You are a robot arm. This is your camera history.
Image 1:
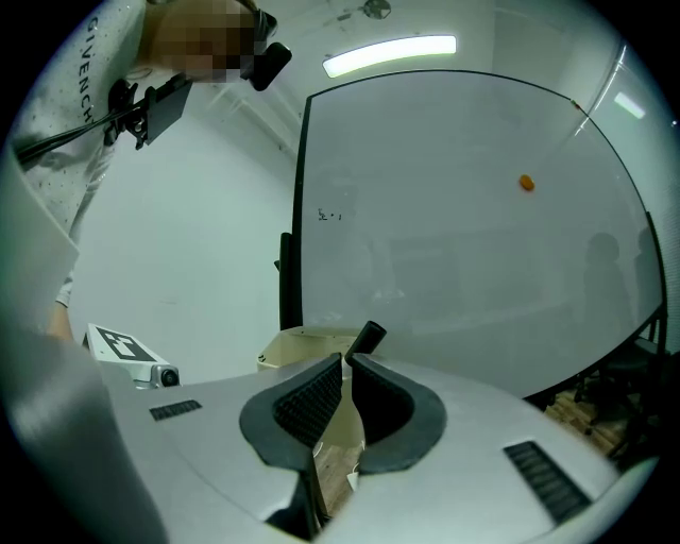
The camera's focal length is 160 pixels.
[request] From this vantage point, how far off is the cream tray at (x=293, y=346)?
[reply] 19.3 centimetres
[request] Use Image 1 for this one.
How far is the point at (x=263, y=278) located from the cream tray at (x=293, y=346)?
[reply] 176.7 centimetres
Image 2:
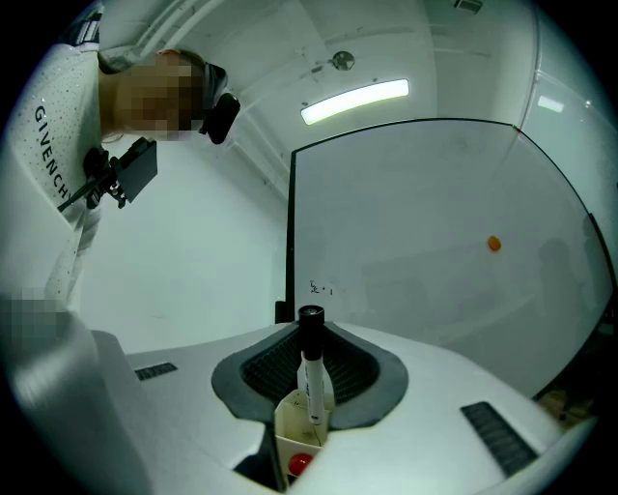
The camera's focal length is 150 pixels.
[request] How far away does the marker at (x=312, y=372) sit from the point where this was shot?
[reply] 10.2 centimetres
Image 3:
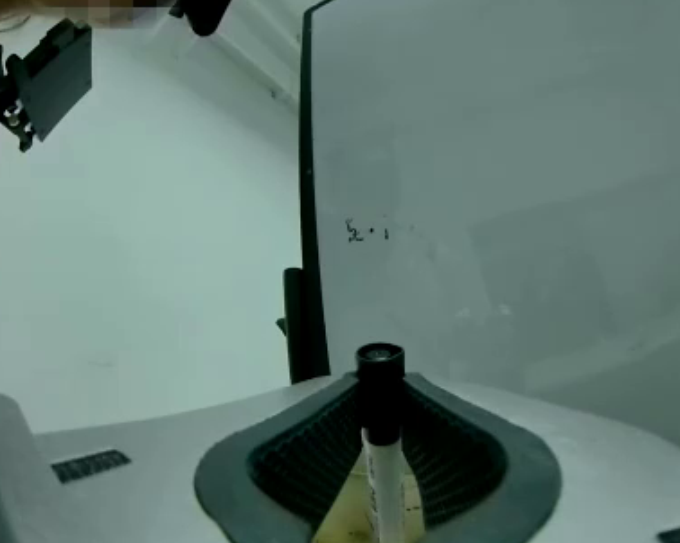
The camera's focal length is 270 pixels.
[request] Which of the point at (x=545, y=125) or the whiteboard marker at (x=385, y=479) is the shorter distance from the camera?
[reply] the whiteboard marker at (x=385, y=479)
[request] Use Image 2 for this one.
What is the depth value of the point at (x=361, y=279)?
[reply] 25.9 centimetres
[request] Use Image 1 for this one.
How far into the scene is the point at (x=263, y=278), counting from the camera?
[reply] 174.3 centimetres
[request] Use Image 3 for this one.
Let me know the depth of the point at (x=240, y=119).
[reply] 199.3 centimetres
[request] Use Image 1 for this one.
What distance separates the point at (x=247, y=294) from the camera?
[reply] 153.4 centimetres
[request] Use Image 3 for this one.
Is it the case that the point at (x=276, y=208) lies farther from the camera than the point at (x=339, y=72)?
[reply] yes
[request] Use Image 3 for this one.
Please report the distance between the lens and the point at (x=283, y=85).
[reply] 217.9 centimetres
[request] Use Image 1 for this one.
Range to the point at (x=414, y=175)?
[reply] 24.3 centimetres
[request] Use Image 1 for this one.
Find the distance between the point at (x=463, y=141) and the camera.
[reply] 22.1 centimetres
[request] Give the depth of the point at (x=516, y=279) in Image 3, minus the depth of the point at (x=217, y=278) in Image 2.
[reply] -123.7 centimetres
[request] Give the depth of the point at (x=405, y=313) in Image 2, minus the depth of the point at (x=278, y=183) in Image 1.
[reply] -184.3 centimetres
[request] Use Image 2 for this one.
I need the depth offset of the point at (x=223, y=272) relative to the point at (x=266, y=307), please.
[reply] -41.6 centimetres
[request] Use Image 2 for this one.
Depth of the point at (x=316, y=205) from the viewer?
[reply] 37.3 centimetres
